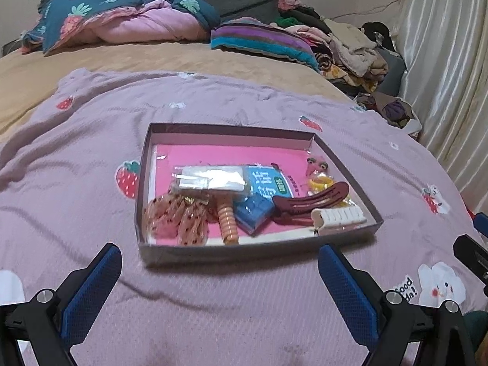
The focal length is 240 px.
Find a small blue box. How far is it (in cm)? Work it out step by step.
Position in the image: (252, 210)
Opposite edges: (242, 199), (264, 223)
Span in the image = sqrt((264 - 242)^2 + (223 - 199)^2) = 33 px
Physical span: about 3.7 cm
Depth = focal length * physical span / span in the image = 240 * 3.7 / 33 = 26.9 cm
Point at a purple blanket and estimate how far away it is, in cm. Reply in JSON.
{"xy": [250, 351], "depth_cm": 17.3}
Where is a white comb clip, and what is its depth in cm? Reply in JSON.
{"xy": [324, 217], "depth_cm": 25.8}
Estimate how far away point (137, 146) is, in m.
0.364
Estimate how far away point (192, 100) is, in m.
0.521
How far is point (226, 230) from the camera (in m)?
0.255
